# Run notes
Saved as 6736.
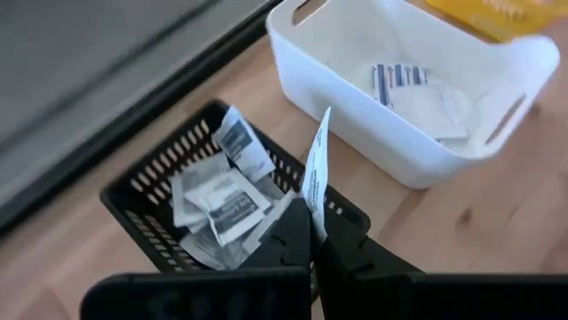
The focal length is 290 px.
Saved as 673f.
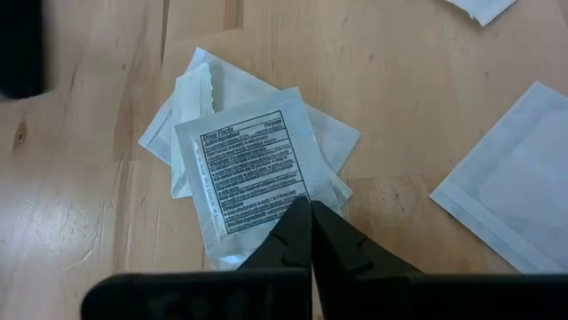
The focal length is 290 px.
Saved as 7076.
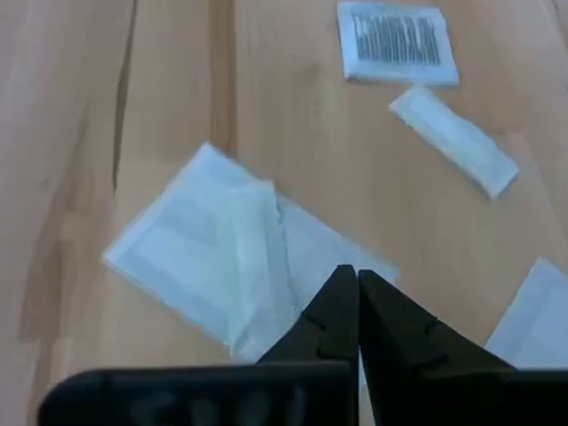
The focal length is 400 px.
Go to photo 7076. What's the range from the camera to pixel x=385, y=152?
Roughly 163 millimeters.

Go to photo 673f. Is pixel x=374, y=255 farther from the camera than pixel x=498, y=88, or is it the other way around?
Pixel x=498, y=88 is the farther one.

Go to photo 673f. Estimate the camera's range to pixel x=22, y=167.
That's 155 millimeters.

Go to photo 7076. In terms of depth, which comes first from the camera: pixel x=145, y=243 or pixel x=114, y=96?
The closer one is pixel x=145, y=243.

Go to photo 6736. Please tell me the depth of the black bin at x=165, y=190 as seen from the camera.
Close to 239 millimeters.

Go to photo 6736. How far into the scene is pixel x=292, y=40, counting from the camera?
268 millimeters.

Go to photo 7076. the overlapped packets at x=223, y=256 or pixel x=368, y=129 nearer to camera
The overlapped packets at x=223, y=256 is in front.

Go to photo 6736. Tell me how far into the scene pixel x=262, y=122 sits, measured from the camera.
283 millimeters from the camera.

